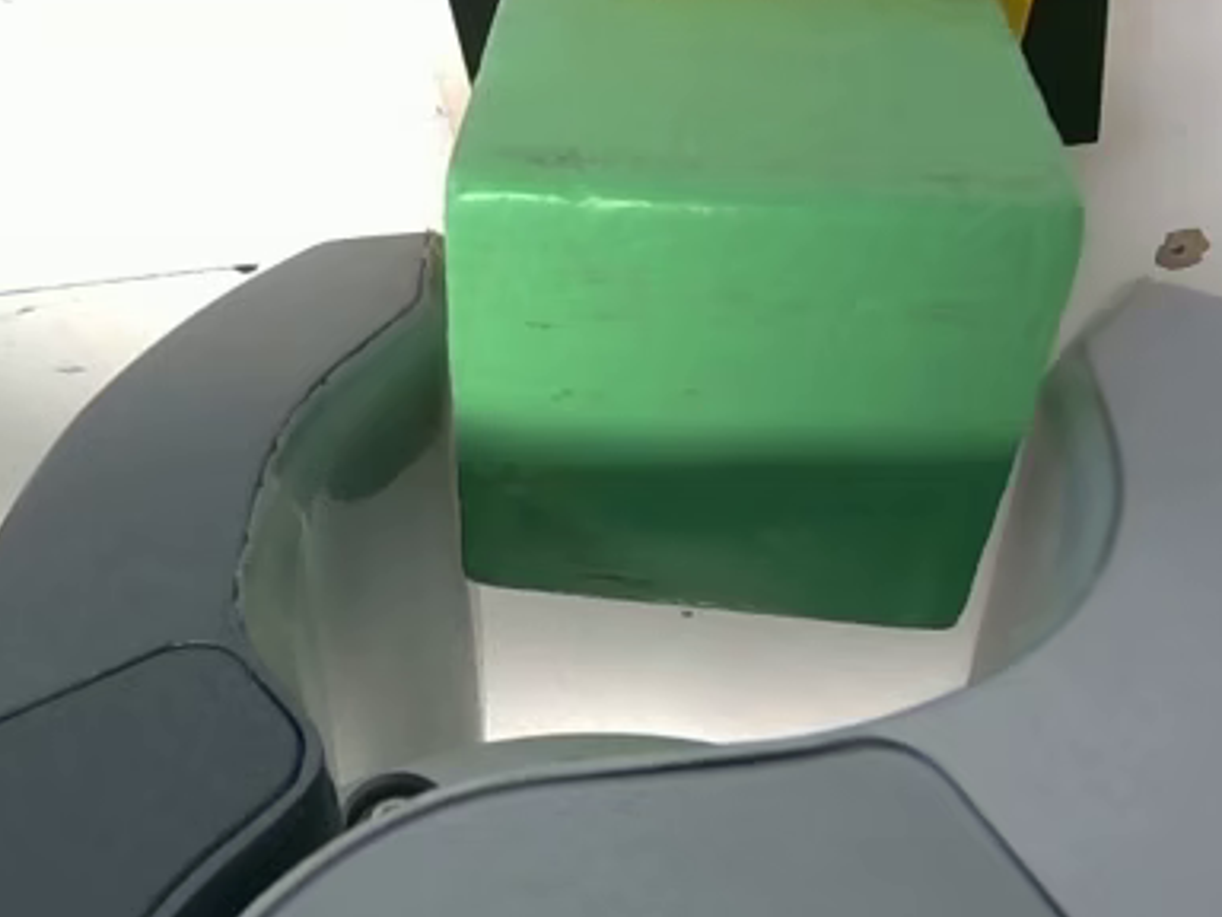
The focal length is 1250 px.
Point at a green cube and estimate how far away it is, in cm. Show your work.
Location: (762, 202)
Edge pixels: (446, 249), (1057, 312)
Span in pixels = √((1057 − 446)² + (312 − 249)²) = 614 px
Physical span ≈ 4.1 cm
Depth = focal length × physical span ÷ span in pixels = 1250 × 4.1 ÷ 614 = 8.3 cm
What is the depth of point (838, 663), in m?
0.283
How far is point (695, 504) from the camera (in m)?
0.097
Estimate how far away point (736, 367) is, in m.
0.089
